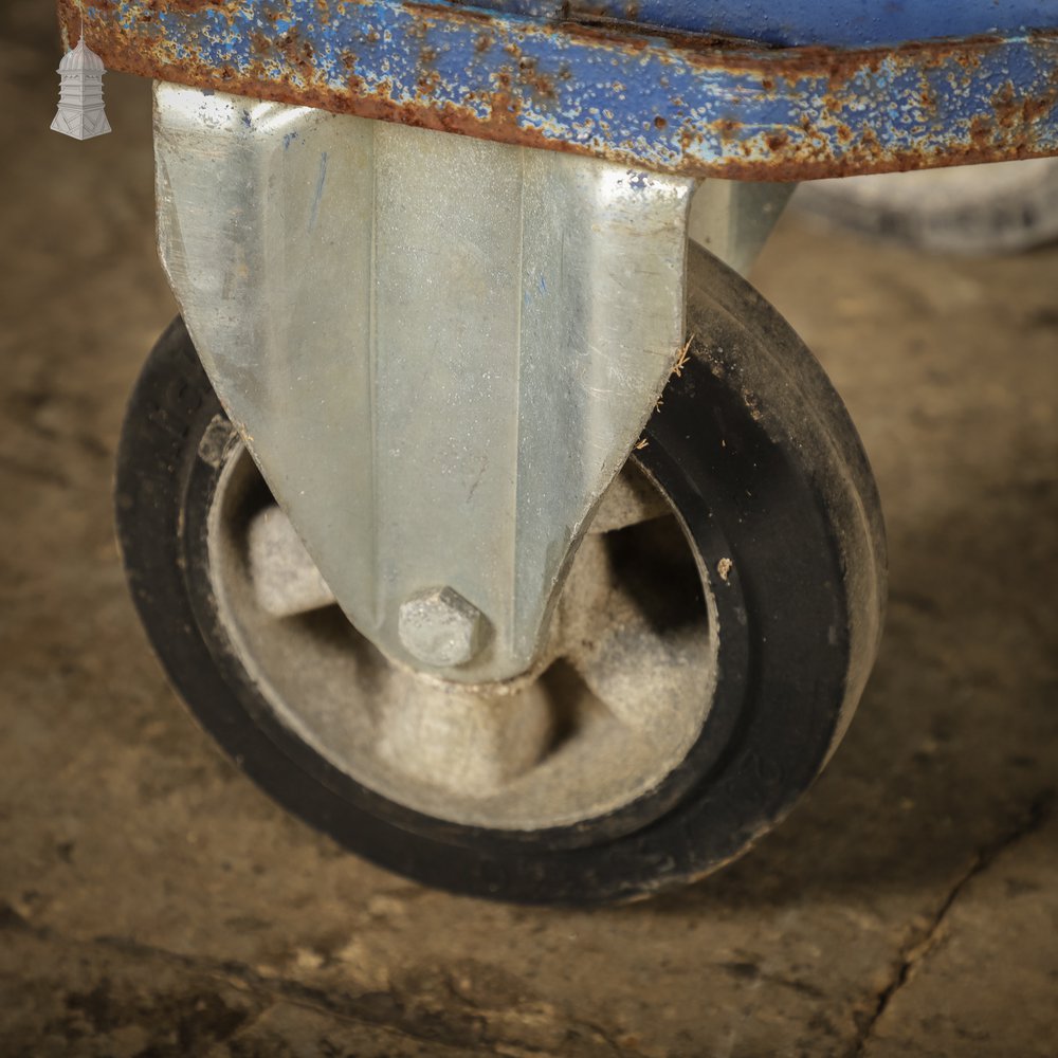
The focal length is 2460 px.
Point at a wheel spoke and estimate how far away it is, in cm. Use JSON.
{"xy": [462, 734], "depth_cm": 65.0}
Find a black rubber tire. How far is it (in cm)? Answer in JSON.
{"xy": [741, 531], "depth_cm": 58.3}
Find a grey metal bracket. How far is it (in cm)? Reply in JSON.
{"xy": [421, 350], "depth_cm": 57.6}
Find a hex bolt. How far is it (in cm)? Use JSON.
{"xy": [440, 627], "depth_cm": 60.5}
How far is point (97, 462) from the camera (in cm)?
85.7
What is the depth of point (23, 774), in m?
0.719
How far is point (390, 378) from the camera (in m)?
0.583
